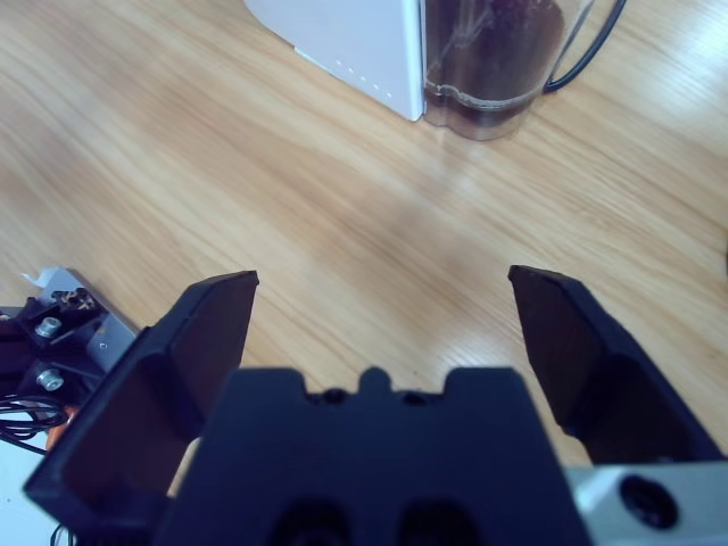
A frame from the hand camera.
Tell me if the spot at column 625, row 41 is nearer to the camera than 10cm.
No
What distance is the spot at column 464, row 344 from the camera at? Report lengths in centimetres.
Approximately 24.3cm
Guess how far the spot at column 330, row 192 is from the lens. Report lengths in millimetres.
Approximately 265mm
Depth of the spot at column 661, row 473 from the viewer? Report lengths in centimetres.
Approximately 4.7cm
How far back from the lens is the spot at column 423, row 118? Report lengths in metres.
Approximately 0.258m
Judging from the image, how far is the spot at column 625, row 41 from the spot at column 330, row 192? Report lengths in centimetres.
Approximately 24.2cm
